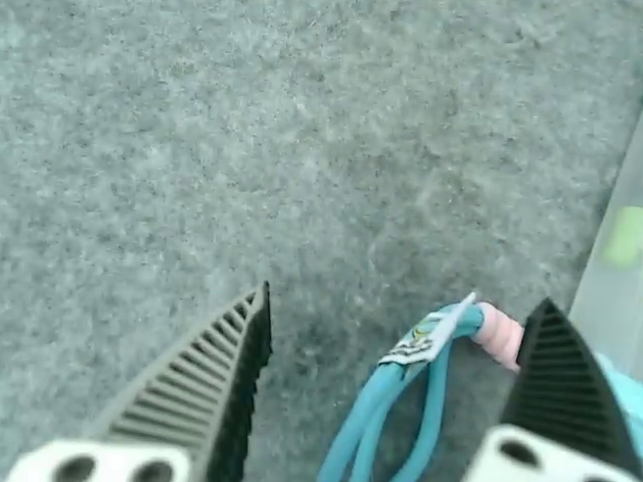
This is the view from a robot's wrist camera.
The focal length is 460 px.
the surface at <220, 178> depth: 16.8 cm
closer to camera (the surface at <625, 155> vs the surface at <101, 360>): the surface at <101, 360>
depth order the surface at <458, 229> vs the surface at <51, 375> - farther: the surface at <458, 229>
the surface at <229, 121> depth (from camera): 17.6 cm
